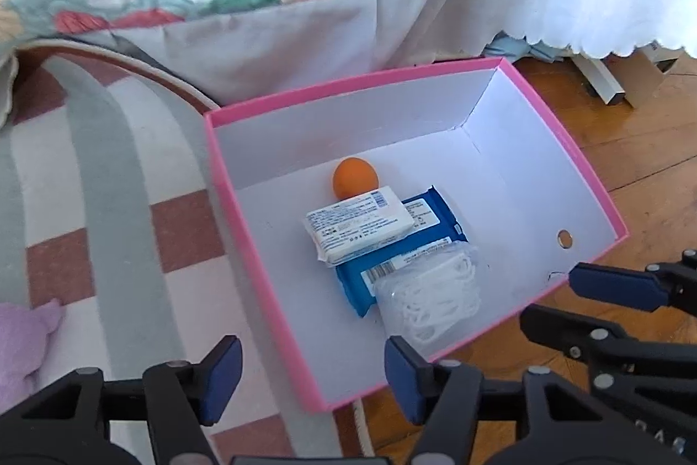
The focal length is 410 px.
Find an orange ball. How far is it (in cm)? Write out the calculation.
Pixel: (355, 175)
Edges: (332, 183), (374, 169)
Apparent span = sqrt((374 - 332)^2 + (183 - 169)^2) = 44 px
Actual span: about 3.8 cm
Depth = focal length * actual span / apparent span = 410 * 3.8 / 44 = 35.4 cm
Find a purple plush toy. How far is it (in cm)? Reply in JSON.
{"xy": [6, 337], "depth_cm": 23.6}
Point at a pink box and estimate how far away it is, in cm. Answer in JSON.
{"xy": [466, 128], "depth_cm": 42.2}
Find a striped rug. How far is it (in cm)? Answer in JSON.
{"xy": [89, 202], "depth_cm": 34.7}
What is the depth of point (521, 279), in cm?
35.6
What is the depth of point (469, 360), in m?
0.324
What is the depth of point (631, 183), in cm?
44.1
